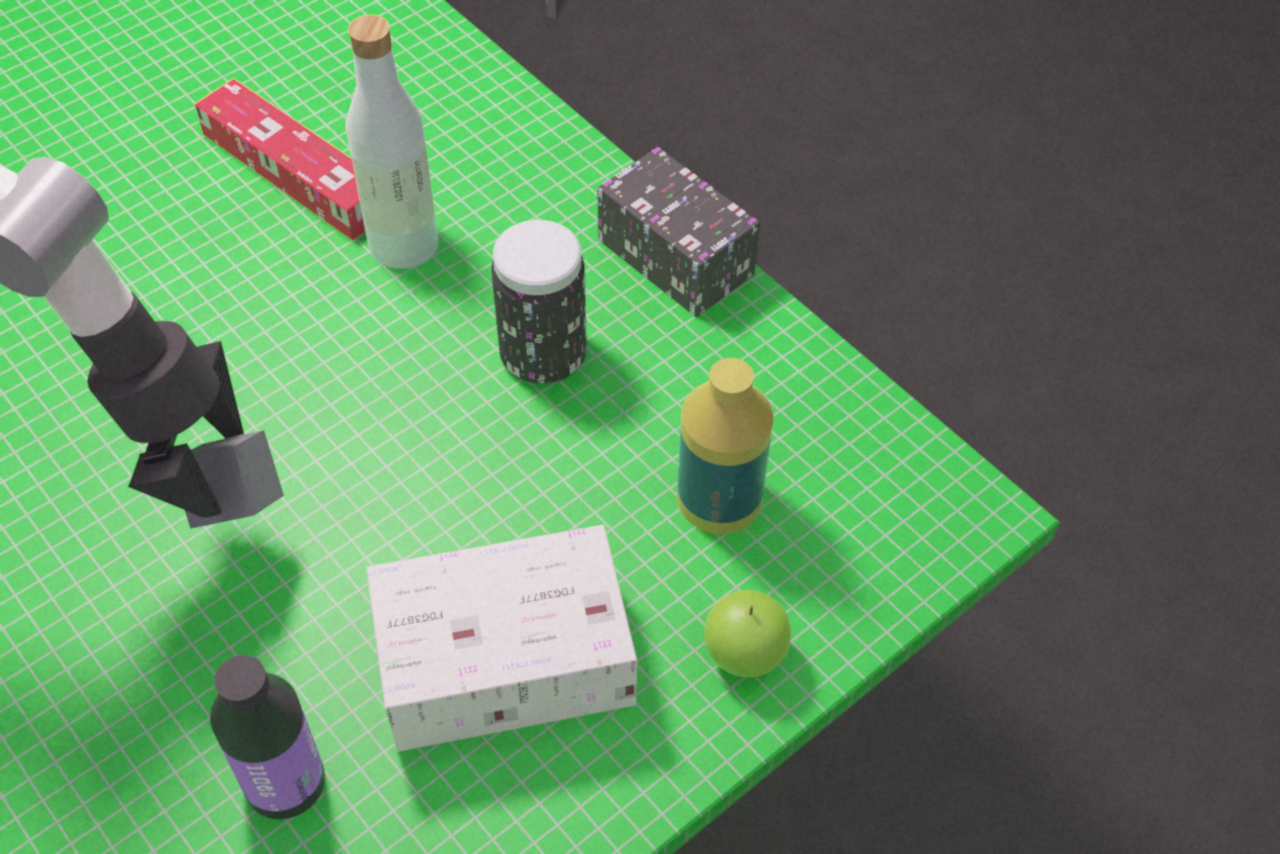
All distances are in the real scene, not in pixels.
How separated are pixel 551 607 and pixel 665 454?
204 millimetres

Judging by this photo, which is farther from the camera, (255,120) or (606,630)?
(255,120)

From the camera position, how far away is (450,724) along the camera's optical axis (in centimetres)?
102.7

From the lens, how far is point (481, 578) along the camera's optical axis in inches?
41.16

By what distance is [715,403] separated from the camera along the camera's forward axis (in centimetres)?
105.5

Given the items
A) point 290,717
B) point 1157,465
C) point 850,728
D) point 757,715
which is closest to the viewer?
point 290,717

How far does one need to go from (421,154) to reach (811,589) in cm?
46.1

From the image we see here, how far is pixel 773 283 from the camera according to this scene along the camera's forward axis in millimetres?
1297

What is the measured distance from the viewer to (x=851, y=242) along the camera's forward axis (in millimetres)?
2158

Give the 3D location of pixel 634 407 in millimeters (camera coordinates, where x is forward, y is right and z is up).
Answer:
(1218, -4, 15)

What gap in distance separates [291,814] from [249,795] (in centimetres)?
3.5

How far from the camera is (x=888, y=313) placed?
6.828ft

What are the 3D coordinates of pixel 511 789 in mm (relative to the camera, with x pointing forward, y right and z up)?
(1028, -86, -243)

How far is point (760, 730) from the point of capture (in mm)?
1056

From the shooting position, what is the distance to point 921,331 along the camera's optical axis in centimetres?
206.3

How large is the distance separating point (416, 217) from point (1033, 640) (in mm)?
934

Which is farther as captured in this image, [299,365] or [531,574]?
[299,365]
